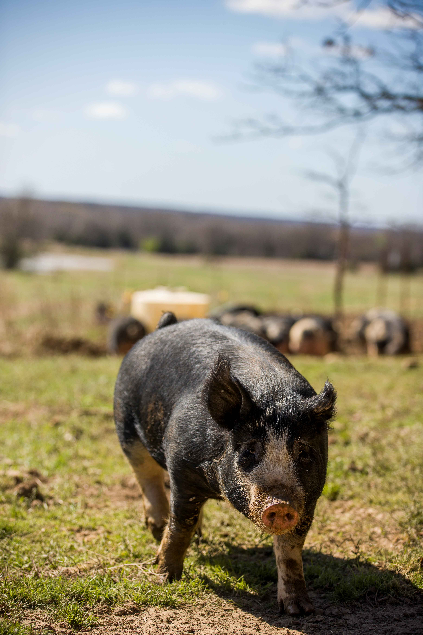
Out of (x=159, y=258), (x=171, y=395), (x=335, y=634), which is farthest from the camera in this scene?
(x=159, y=258)

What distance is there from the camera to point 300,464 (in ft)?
8.86

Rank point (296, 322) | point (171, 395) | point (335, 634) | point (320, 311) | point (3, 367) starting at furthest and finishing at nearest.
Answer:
point (320, 311), point (296, 322), point (3, 367), point (171, 395), point (335, 634)

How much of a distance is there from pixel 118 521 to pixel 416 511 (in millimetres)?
2015

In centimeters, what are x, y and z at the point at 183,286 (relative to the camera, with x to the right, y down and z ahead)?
(-108, -116, 2197)

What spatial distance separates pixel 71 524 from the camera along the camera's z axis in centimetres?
394

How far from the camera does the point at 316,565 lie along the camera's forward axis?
3389 mm

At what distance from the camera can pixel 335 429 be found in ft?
18.7

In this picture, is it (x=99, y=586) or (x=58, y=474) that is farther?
(x=58, y=474)

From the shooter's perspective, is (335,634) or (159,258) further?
(159,258)

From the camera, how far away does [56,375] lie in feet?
27.1

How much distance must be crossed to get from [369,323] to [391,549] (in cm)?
1015

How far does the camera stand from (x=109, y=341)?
10867 mm

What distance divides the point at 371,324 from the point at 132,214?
6219 cm

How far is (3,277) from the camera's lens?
22.3 metres

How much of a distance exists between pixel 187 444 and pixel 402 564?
4.82 ft

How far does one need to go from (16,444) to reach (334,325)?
30.5ft

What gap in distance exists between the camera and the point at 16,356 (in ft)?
33.5

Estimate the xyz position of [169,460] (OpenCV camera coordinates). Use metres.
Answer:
(-0.23, 0.79, 3.19)

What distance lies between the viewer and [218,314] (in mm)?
13211

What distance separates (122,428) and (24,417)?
114 inches

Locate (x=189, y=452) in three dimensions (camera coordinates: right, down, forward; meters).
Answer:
(-0.11, 0.71, 3.04)

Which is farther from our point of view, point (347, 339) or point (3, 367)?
point (347, 339)
